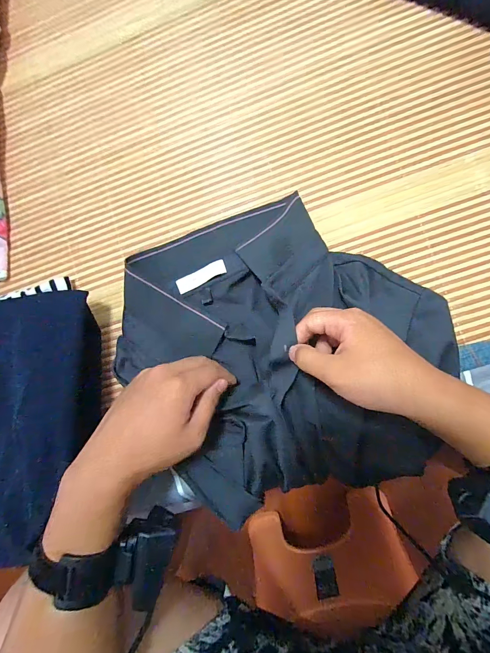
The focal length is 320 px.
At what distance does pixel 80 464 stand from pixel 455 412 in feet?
0.907

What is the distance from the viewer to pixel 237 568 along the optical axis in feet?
2.260

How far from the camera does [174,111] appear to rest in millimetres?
389

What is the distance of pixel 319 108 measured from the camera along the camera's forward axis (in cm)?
36.2

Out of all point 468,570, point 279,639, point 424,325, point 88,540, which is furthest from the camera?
point 279,639

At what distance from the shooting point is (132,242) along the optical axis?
367mm

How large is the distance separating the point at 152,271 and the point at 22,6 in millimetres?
402

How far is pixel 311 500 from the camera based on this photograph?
2.568 ft

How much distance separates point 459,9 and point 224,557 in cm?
95.3

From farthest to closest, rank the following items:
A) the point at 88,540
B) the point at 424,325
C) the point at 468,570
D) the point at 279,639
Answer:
the point at 279,639, the point at 468,570, the point at 424,325, the point at 88,540

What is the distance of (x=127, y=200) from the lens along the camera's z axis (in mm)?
378

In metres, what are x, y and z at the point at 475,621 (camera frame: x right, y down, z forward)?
(0.234, 0.300, 0.321)

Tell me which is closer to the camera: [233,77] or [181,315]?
[181,315]

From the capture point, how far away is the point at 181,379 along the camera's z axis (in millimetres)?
259

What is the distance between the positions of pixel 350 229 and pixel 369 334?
152 millimetres

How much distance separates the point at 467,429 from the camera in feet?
0.687

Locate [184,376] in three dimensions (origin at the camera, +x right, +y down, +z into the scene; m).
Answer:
(-0.051, 0.041, 0.263)

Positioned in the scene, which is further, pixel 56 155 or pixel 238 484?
pixel 56 155

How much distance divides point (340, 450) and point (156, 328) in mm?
227

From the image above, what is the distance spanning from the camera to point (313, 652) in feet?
1.286

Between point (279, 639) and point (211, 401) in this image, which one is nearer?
point (211, 401)

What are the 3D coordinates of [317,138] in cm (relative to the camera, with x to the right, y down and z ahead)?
(8.2, -21.5, 36.1)

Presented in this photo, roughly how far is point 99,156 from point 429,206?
383 mm
